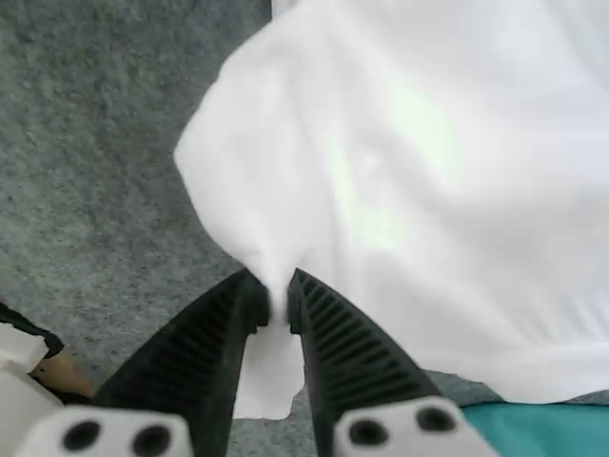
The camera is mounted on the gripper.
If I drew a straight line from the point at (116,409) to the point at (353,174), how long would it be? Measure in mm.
103

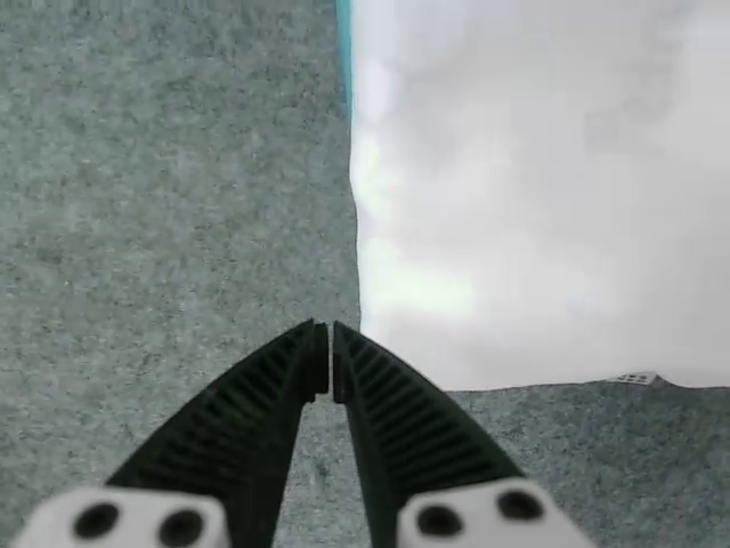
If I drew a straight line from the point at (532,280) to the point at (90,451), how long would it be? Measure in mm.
219

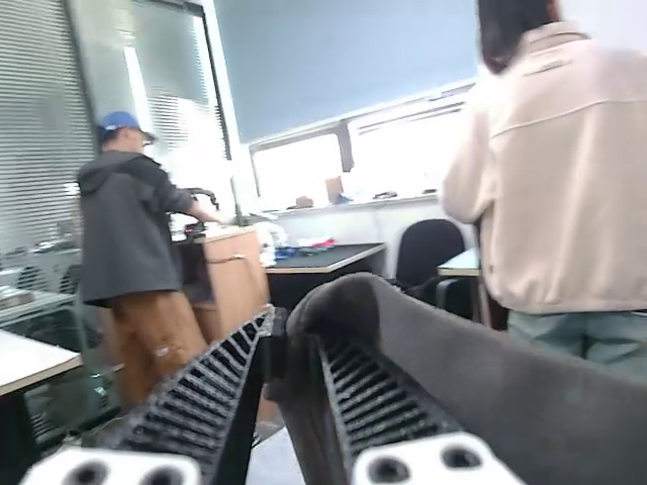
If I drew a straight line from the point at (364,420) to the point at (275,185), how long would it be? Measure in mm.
2925

